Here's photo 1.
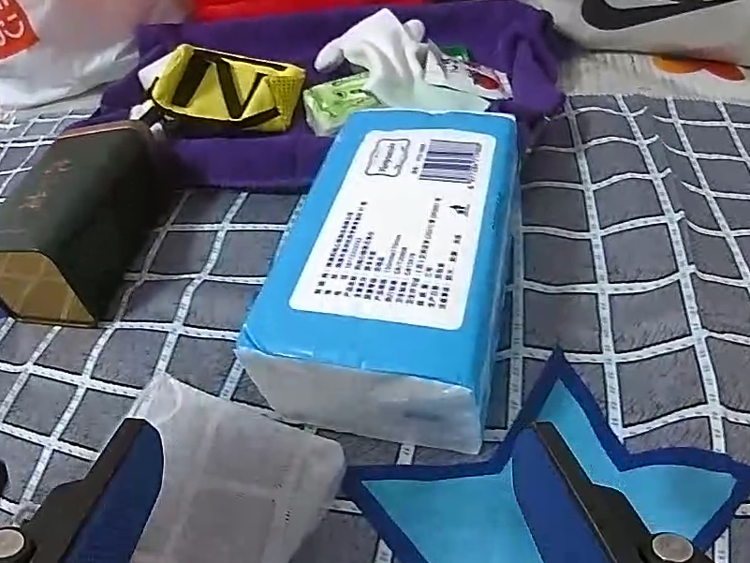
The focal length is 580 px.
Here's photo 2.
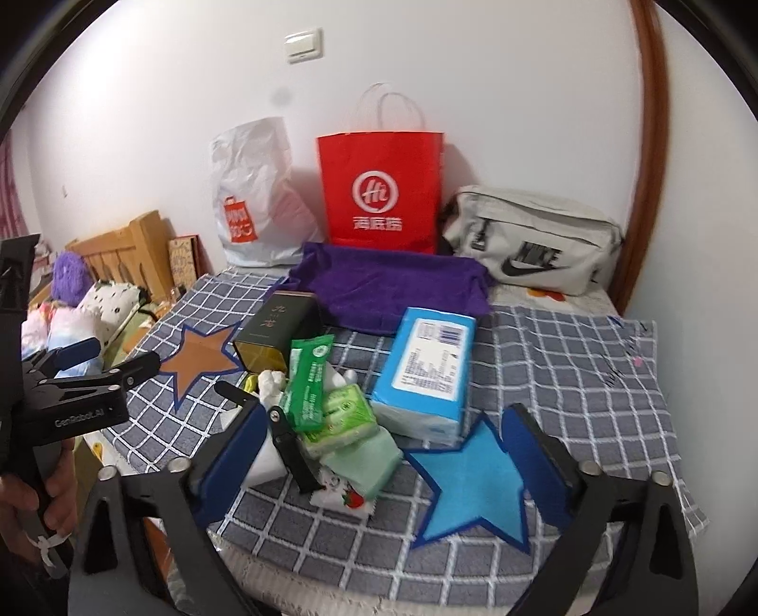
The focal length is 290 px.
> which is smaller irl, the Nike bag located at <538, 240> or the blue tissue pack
The blue tissue pack
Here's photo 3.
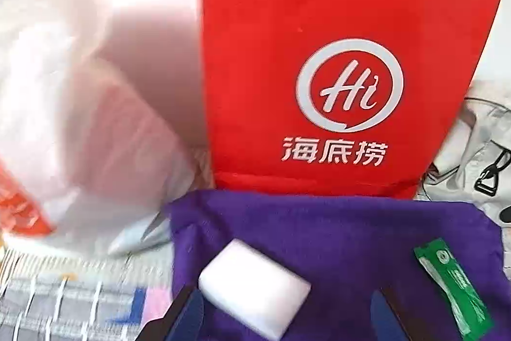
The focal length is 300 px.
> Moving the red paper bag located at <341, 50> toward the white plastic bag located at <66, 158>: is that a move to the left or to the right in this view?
Left
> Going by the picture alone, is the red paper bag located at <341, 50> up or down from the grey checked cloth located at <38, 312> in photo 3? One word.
Up
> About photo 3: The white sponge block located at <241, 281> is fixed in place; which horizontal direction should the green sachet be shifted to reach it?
Left
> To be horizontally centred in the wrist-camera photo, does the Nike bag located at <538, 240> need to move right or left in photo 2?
Left
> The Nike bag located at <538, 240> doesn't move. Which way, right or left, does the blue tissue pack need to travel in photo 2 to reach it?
Right
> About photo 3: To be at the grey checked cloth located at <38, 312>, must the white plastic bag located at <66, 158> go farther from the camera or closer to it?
Farther
